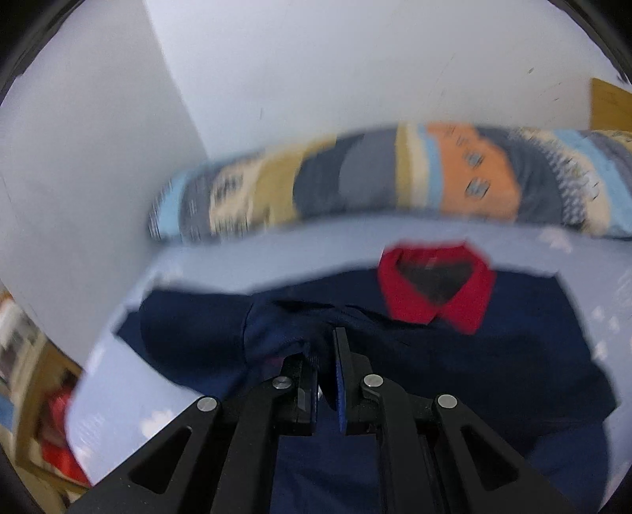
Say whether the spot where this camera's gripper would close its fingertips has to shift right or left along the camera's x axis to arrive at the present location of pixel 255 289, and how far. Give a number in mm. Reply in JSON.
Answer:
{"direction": "left", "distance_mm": 119}

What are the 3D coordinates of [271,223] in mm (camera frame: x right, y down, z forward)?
(-115, -105, 555)

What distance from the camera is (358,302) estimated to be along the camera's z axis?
0.332 m

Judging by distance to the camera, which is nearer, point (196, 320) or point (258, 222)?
point (196, 320)

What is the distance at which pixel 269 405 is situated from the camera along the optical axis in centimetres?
6.4

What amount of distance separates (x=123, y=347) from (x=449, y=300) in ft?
2.106

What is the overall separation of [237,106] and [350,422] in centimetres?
112.2

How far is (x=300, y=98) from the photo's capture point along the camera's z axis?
0.771 m

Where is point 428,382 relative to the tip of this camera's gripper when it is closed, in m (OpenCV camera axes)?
(0.086, 0.055, 0.040)

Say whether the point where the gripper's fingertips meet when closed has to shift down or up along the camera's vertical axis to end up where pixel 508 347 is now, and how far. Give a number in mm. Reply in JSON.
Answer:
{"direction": "down", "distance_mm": 52}

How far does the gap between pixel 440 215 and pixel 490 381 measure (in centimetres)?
32.2

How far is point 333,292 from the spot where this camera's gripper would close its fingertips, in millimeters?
236

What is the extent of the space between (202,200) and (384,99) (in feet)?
2.313

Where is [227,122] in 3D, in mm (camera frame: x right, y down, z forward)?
(-416, -653, 894)

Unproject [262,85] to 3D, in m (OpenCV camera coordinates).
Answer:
(-0.231, -0.723, 0.748)

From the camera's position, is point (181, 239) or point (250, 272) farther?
point (181, 239)

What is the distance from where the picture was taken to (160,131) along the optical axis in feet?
2.463

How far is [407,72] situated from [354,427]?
0.960 metres

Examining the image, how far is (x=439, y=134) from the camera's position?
41.7cm

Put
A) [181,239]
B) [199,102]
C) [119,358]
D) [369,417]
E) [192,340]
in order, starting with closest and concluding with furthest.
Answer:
[369,417] < [192,340] < [119,358] < [181,239] < [199,102]

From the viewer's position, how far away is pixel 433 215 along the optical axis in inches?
16.64

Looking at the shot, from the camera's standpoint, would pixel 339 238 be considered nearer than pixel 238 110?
Yes

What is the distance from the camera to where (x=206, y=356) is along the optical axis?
0.480 feet

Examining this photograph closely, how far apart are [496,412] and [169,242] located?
3.084 ft

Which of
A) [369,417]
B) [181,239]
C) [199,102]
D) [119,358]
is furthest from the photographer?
[199,102]

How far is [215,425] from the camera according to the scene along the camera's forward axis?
55 millimetres

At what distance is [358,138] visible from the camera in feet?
1.581
